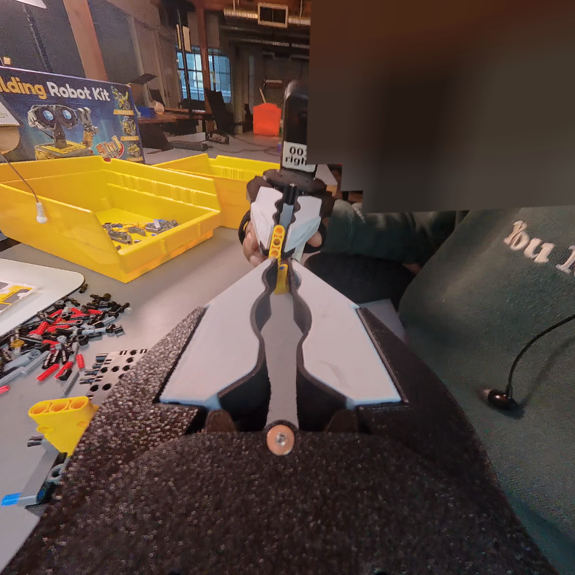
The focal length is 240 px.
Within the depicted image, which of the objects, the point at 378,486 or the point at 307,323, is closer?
the point at 378,486

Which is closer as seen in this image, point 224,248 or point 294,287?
point 294,287

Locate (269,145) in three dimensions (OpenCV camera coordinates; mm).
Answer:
(-97, -760, 1288)

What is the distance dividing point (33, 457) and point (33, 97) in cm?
52.7

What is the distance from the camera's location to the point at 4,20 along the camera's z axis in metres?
2.645

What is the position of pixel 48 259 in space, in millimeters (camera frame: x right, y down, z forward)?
(-349, -40, 352)

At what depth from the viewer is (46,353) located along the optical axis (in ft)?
0.734

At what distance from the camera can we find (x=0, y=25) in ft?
8.648

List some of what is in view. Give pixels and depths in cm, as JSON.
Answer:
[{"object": "picture box", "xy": [68, 118], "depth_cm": 43.1}]

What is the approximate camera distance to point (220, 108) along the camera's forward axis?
9.182 ft

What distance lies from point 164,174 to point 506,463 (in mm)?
565

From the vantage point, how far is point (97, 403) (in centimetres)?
17.3

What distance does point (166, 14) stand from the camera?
4632 millimetres

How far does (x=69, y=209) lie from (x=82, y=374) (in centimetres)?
18.2

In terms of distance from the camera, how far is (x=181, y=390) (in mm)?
66

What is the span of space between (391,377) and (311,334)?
0.028 m

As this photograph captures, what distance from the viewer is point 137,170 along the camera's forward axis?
46.4 cm
